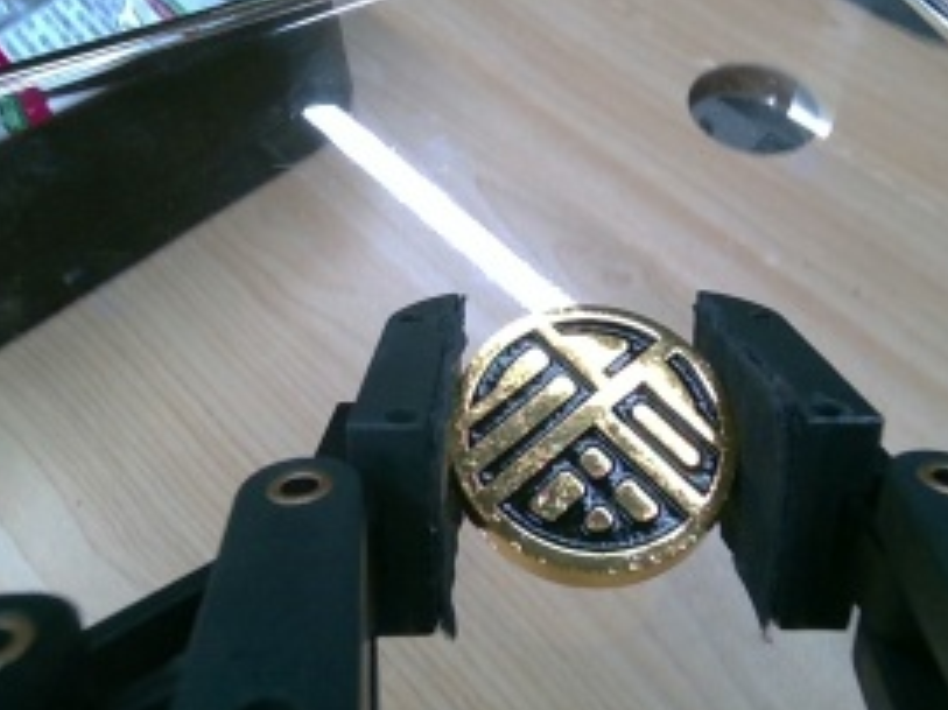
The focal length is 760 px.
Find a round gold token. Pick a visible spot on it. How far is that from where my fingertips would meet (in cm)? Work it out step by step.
Where the fingertips would meet: at (573, 344), depth ≈ 11.2 cm
Round gold token: at (592, 456), depth ≈ 8.5 cm
Ahead = object depth − fingertip depth = 8.5 − 11.2 = -2.7 cm
Right of the fingertips ≈ 0.0 cm
Down from the fingertips ≈ 1.1 cm
Straight-line distance = √(ahead² + right² + down²) = √((-2.7)² + 0.0² + 1.1²) = 2.9 cm
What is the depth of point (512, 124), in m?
0.29
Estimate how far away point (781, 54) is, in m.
0.31
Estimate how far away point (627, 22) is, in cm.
32.0
